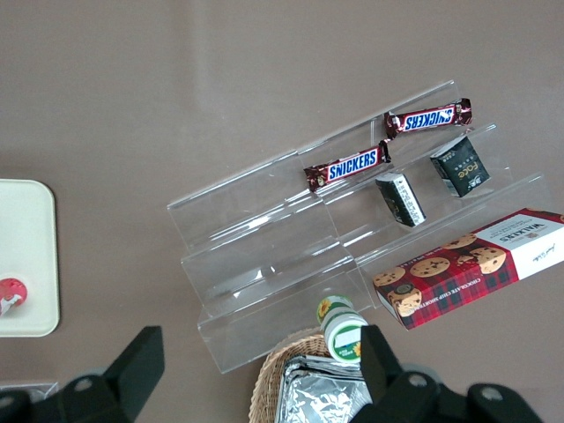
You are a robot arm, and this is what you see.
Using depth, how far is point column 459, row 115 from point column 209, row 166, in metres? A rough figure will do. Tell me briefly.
About 0.40 m.
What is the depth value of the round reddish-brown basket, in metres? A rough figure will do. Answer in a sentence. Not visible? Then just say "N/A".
N/A
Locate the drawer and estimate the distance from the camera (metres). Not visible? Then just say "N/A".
N/A
